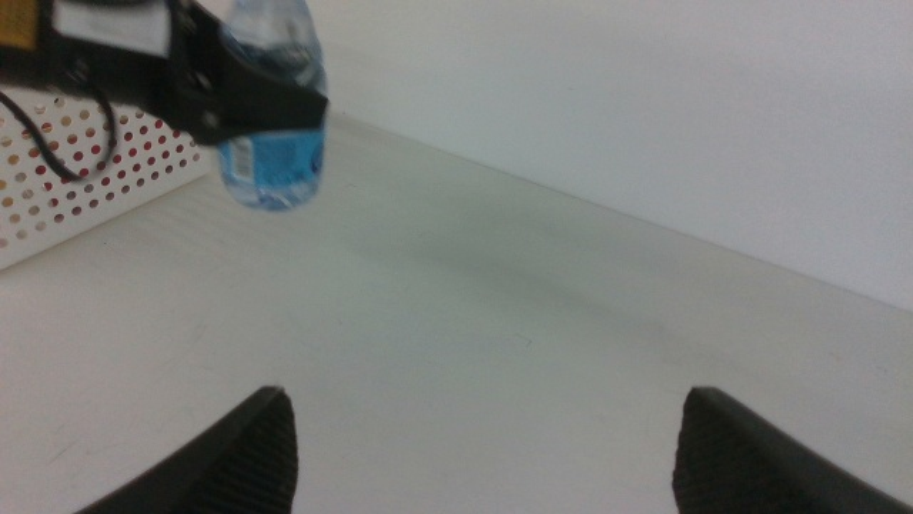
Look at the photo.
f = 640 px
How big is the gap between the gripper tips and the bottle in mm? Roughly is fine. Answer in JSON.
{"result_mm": 267}
